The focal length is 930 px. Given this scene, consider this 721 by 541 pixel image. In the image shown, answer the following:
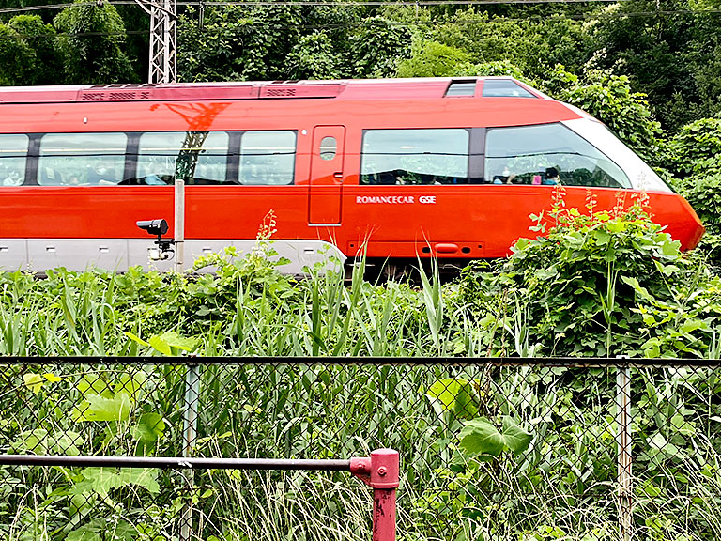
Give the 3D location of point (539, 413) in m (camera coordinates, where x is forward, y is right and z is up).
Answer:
(4.32, 0.84, -0.67)

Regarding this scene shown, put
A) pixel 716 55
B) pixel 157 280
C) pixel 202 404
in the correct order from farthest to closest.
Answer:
pixel 716 55
pixel 157 280
pixel 202 404

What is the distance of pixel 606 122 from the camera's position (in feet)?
54.2

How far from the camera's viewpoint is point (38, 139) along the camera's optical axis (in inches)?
469

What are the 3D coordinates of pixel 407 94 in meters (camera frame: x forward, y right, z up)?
(10.76, 0.56, 2.06)

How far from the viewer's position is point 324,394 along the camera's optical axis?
4.16 m

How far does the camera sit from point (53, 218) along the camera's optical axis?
1180 centimetres

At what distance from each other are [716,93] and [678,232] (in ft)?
38.0

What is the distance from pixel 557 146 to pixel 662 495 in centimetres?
667

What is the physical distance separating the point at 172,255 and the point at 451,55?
11.1 metres

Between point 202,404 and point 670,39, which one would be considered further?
point 670,39

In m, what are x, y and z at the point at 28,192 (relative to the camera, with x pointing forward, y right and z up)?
(11.85, -4.10, 0.98)

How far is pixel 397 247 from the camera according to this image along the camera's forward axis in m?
10.5

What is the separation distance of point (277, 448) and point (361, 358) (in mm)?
835

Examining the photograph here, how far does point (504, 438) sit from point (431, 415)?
55 centimetres

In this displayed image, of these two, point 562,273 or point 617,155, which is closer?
point 562,273

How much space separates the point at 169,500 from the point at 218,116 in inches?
320

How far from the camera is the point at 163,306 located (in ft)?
21.0

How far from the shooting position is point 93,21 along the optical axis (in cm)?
2260

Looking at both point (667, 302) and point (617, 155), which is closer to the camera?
point (667, 302)

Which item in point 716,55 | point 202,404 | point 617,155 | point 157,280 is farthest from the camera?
point 716,55

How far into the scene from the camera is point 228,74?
22.4 m

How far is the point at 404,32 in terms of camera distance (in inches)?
894
